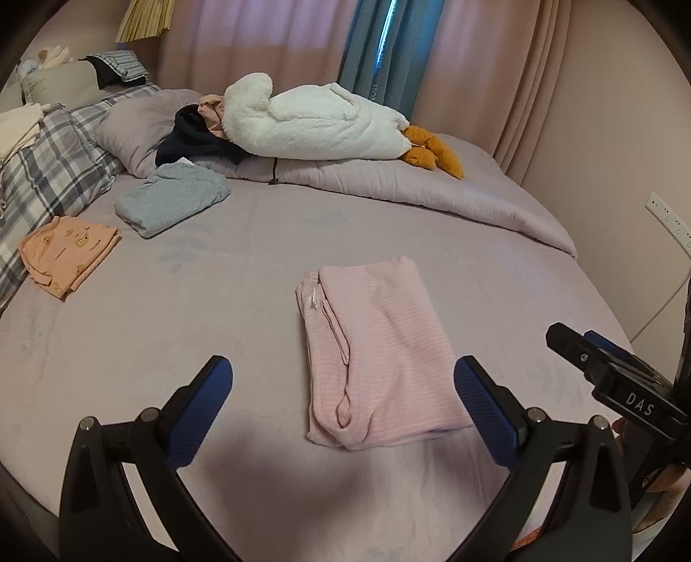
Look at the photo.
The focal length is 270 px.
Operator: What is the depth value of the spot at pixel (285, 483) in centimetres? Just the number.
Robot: 18.9
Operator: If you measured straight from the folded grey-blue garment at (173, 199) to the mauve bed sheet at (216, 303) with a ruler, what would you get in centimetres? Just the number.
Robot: 29.0
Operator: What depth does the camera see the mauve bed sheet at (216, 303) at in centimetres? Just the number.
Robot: 32.9
